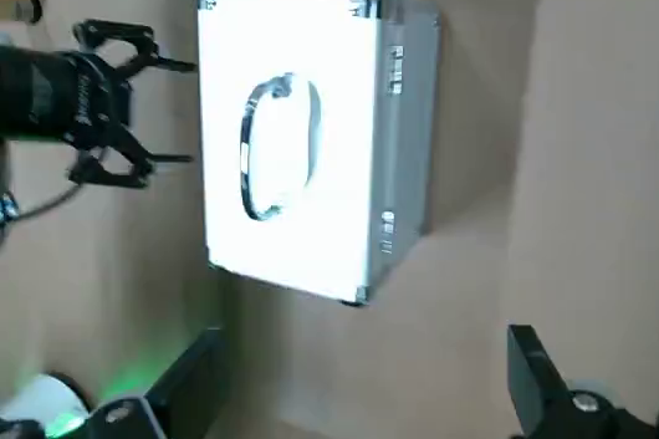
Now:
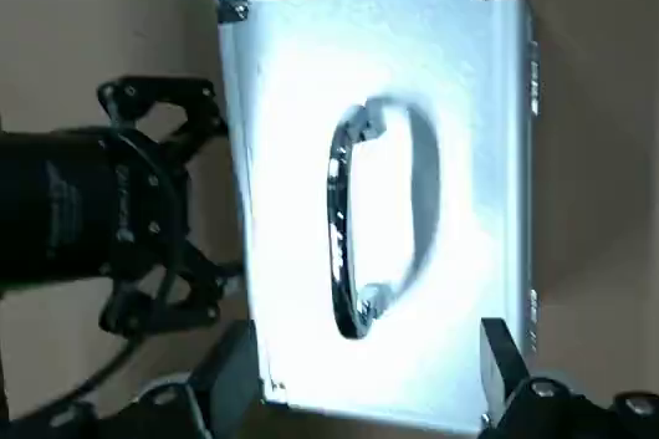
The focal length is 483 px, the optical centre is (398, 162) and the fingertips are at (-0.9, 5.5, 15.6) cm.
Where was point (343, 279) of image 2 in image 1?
[245, 180]
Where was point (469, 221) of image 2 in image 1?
[341, 160]
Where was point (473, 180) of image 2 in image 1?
[345, 135]
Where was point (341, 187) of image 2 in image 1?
[249, 123]
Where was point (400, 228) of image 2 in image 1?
[298, 158]
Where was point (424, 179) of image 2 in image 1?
[314, 128]
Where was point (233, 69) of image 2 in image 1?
[202, 39]
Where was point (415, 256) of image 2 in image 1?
[307, 178]
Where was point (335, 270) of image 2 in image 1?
[242, 174]
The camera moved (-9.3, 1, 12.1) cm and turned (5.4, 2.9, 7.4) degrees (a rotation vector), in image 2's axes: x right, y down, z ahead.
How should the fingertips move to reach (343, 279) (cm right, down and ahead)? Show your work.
Match in image 1: (245, 180)
Lens distortion: small
With the camera's turn undone = (245, 180) rotated by (-5.4, -2.9, -7.4) degrees = (223, 248)
Disparity in x = 223 - 343 = -120 px
Pixels from centre = 223 - 398 = -175 px
Depth = (focal length * move right - pixels from centre * move ahead) / disparity = (483 * (-9.3) - (-175) * 12.1) / (-120) = (-4491.9 - (-2117.5)) / (-120) = -2374.4 / (-120) = 19.8 cm
Right of the camera = (x - centre x) * depth / focal length = (343 - 398) * 19.8 / 483 = -2.3 cm
Down from the camera = (y - centre y) * depth / focal length = (279 - 162) * 19.8 / 483 = 4.8 cm
Offset = (right, down, depth) - fingertips = (-2.3, 4.8, 19.8) - (-0.9, 5.5, 15.6) = (-1.4, -0.7, 4.2) cm
Between the fingers? no
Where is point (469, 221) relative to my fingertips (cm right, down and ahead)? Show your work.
Match in image 1: (341, 160)
Lens distortion: small
With the camera's turn undone = (341, 160) rotated by (-5.4, -2.9, -7.4) degrees = (319, 215)
Disparity in x = 319 - 469 = -150 px
Pixels from centre = 319 - 398 = -79 px
Depth = (focal length * move right - pixels from centre * move ahead) / disparity = (483 * (-9.3) - (-79) * 12.1) / (-150) = (-4491.9 - (-955.9)) / (-150) = -3536 / (-150) = 23.6 cm
Right of the camera = (x - centre x) * depth / focal length = (469 - 398) * 23.6 / 483 = 3.5 cm
Down from the camera = (y - centre y) * depth / focal length = (221 - 162) * 23.6 / 483 = 2.9 cm
Offset = (right, down, depth) - fingertips = (3.5, 2.9, 23.6) - (-0.9, 5.5, 15.6) = (4.4, -2.6, 8.0) cm
Between the fingers? no
